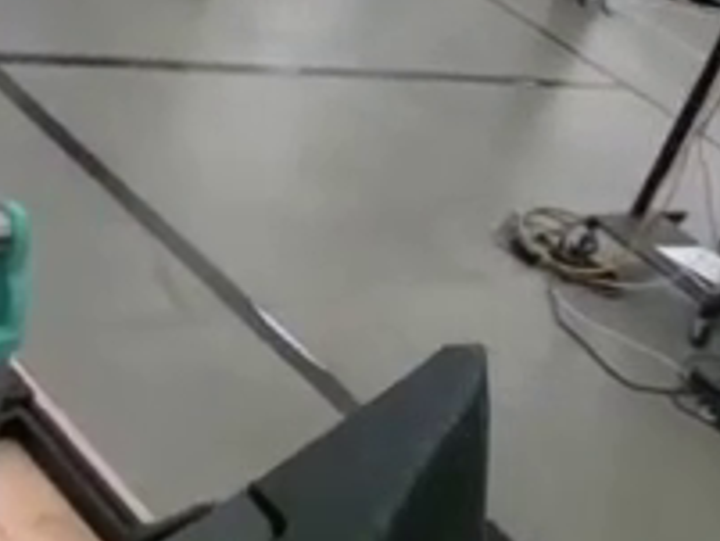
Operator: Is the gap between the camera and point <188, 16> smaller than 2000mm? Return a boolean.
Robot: False
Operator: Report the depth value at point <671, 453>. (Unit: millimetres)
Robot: Roughly 3091mm.
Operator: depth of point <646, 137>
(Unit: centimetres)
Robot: Roughly 536.3cm.
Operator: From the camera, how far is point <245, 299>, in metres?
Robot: Roughly 3.040m.
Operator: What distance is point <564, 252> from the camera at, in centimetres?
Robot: I'd estimate 382.4cm.
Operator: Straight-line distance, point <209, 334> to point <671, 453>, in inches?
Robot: They're about 48.9in apart.
